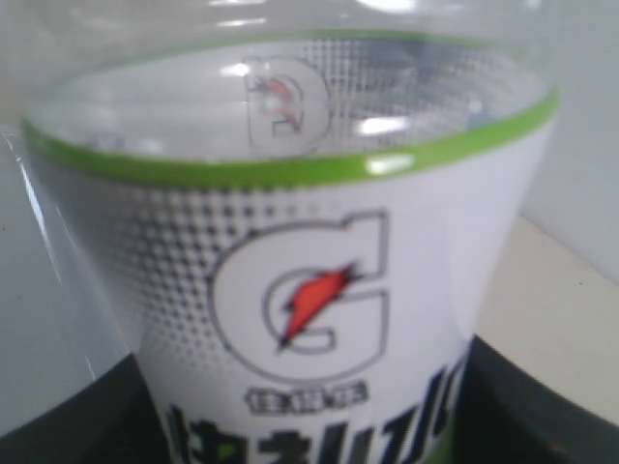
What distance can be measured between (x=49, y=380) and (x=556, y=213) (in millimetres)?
322

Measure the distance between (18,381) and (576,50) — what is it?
0.341m

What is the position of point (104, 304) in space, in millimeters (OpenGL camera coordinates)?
(-91, -41, -216)

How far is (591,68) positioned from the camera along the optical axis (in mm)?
295

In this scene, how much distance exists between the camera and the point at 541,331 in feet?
0.916

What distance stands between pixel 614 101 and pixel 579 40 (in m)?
0.044

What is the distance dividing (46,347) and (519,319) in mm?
246

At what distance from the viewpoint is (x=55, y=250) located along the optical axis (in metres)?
0.231

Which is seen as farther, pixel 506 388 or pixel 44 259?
pixel 44 259

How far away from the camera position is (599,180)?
0.311 metres

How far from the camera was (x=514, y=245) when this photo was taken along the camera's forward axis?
34.0 centimetres

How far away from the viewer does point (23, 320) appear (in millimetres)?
199

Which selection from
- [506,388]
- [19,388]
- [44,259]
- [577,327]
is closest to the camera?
[506,388]

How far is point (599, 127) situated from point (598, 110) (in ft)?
0.034

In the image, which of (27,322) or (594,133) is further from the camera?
(594,133)

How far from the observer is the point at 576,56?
299 mm

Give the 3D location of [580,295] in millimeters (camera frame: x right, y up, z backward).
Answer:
(178, -53, -315)

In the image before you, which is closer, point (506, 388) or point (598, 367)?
point (506, 388)

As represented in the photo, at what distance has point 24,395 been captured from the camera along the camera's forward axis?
0.176 m

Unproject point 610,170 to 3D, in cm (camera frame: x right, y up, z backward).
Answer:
(19.0, 2.7, -30.3)

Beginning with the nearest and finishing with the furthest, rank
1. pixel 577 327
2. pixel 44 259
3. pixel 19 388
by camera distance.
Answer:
pixel 19 388 → pixel 44 259 → pixel 577 327

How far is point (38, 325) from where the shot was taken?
0.653ft
